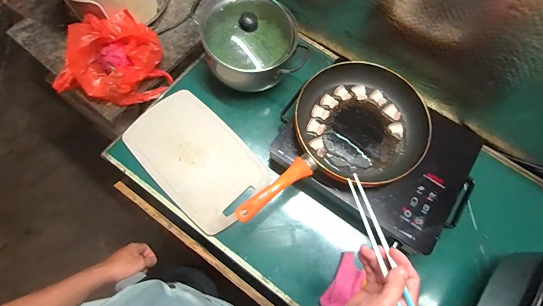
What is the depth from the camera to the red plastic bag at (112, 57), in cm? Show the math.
Opposite edges: (52, 82), (172, 81)
Real size across the line of sight ≈ 30.2 cm
Apparent size = √((172 − 52)² + (82 − 81)²) = 120 px
Focal length ≈ 300 px
Depth = focal length × real size / apparent size = 300 × 30.2 / 120 = 75.5 cm
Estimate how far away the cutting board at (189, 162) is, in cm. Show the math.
Opposite edges: (139, 116), (237, 220)
Real size across the line of sight ≈ 33.2 cm
Apparent size = √((237 − 139)² + (220 − 116)²) = 143 px
Depth = focal length × real size / apparent size = 300 × 33.2 / 143 = 69.7 cm
